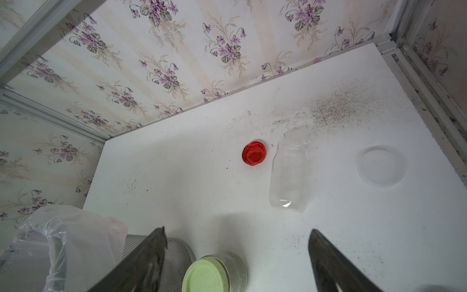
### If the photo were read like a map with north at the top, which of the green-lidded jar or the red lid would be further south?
the green-lidded jar

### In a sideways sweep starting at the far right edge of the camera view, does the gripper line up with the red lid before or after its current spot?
before

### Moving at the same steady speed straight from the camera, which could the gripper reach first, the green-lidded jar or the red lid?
the green-lidded jar

